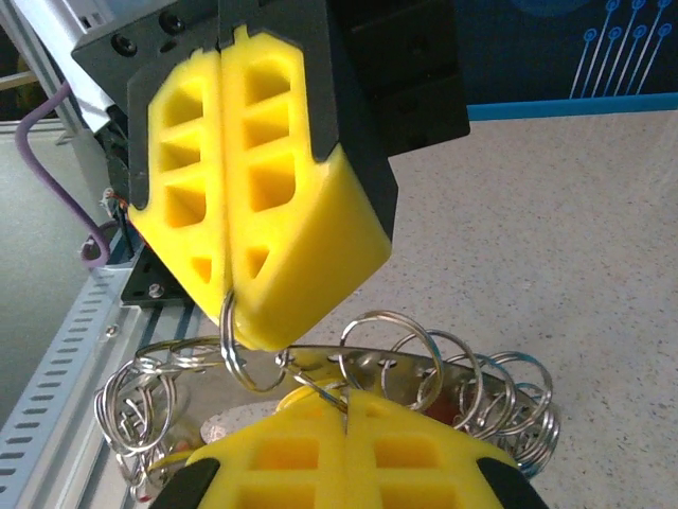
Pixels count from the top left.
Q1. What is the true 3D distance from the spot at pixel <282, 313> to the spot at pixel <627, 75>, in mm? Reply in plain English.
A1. roughly 817 millimeters

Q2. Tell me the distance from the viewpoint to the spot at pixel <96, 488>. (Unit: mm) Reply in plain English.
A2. It's roughly 272 millimeters from the lens.

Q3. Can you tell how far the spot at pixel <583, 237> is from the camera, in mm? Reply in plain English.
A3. Depth: 425 millimeters.

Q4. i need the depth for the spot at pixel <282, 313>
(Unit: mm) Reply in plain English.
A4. It's roughly 81 millimeters from the lens.

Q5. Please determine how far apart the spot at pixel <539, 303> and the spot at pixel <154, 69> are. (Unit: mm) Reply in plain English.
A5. That's roughly 357 millimeters.

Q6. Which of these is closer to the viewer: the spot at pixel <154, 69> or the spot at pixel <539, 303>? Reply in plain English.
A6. It looks like the spot at pixel <154, 69> is nearer.

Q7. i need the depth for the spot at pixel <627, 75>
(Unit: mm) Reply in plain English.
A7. Close to 667 millimeters.

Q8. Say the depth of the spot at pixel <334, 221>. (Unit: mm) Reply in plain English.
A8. I'd say 80 millimeters.

